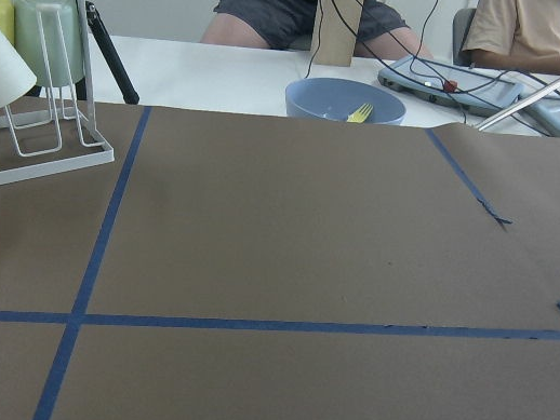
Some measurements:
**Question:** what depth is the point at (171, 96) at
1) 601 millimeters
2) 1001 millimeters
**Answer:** 2

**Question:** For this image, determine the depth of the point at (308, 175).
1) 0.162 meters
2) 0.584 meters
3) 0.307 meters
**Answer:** 2

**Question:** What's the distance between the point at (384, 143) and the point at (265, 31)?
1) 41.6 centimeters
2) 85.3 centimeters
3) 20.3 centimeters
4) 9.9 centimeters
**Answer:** 2

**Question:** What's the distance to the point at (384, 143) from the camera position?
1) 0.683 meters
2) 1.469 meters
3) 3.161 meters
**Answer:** 1

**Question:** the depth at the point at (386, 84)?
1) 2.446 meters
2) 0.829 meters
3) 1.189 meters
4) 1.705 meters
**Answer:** 3

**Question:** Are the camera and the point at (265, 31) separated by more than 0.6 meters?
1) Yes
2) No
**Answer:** 1

